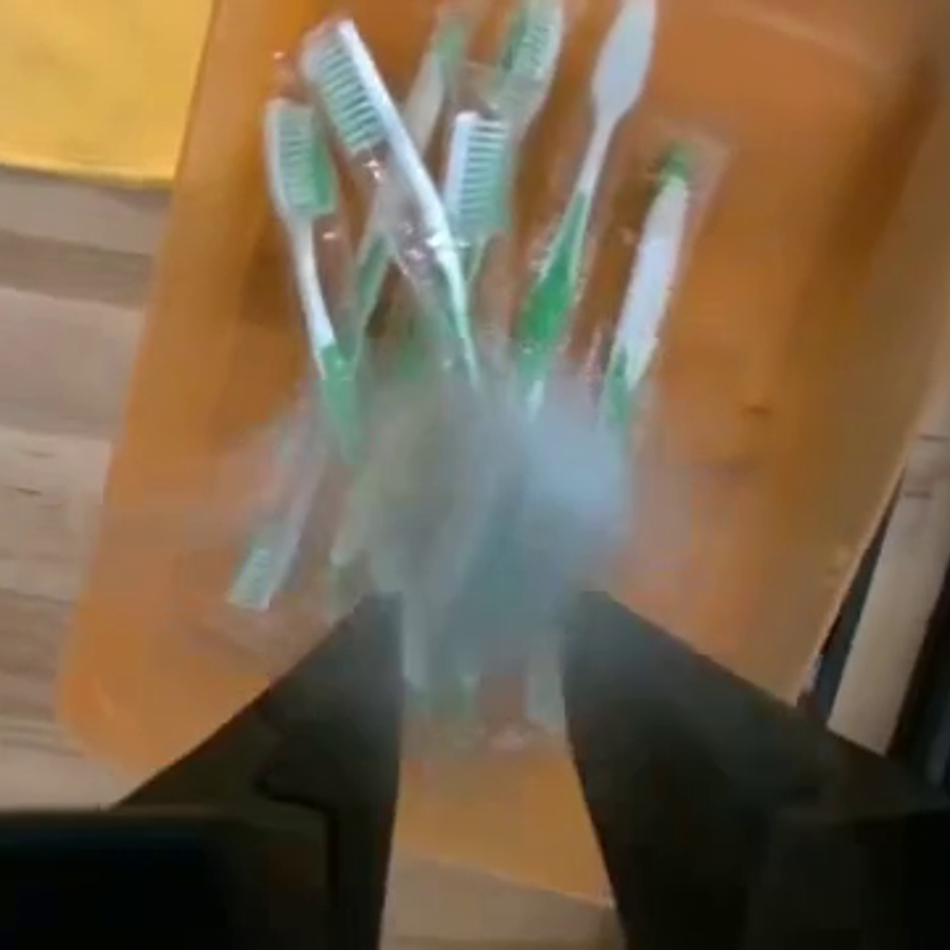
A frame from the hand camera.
I'm trying to aim at the toothbrush near (x=655, y=265) — tell me the sideways and up/down shift. Report lengths in cm. Number only. Positive means left and up.
=> -6.0, +2.5
How far ahead, along the approach direction, is the toothbrush near (x=655, y=265) from the gripper fingers (cm)? Number only.
=> 15.9
